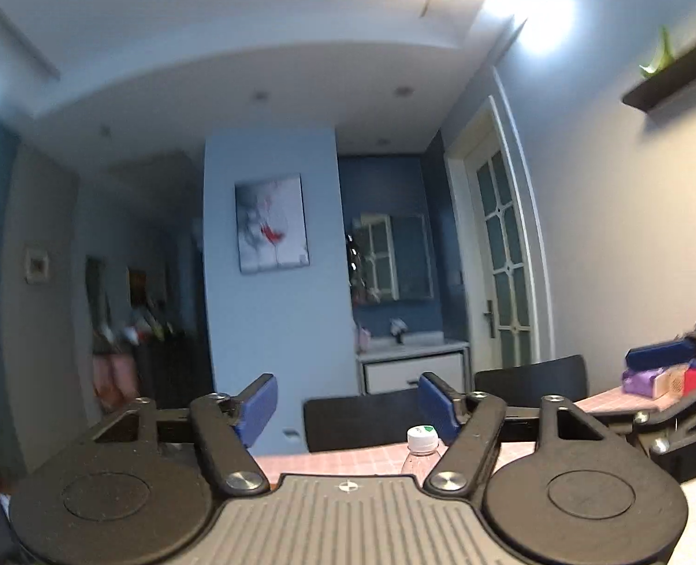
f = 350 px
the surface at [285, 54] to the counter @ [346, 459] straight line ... 1.73 meters
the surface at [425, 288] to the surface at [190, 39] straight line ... 2.38 meters
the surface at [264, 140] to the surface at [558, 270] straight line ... 1.93 meters
